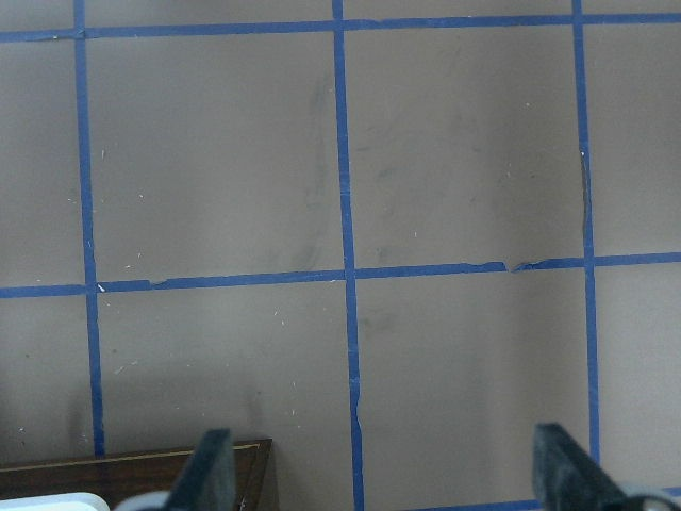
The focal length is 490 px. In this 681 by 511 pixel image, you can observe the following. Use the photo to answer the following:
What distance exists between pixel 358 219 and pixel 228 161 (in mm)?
134

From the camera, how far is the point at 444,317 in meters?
0.478

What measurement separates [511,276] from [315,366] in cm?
20.9

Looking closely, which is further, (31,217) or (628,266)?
(628,266)

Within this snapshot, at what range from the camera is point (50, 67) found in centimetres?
45.3

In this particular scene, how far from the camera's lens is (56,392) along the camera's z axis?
460mm

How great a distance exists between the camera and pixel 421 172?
0.474m

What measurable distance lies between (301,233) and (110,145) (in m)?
0.195

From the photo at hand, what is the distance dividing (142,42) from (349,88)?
19.7 cm

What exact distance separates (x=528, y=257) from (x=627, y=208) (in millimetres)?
111

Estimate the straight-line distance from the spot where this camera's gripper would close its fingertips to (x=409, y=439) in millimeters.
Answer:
344

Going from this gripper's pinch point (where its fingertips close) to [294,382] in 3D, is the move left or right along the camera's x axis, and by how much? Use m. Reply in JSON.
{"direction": "left", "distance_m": 0.058}

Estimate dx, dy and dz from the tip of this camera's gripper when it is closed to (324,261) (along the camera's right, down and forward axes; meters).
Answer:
(-0.029, -0.054, 0.311)

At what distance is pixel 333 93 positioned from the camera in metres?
0.468

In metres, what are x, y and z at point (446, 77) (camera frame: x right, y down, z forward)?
(0.100, -0.173, 0.473)

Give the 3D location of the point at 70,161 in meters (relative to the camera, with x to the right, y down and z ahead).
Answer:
(-0.251, -0.089, 0.456)

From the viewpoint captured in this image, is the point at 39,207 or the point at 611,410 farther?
the point at 611,410

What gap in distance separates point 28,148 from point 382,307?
0.361 meters

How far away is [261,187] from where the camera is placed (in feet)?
1.529

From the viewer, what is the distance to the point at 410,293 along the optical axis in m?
0.476

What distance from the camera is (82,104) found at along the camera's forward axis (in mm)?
456

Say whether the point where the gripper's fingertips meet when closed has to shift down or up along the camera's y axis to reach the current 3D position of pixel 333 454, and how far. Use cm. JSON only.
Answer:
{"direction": "down", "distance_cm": 13.1}

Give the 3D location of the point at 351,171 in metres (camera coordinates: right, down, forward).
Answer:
(0.009, -0.081, 0.470)

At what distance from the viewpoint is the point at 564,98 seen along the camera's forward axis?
0.480 m
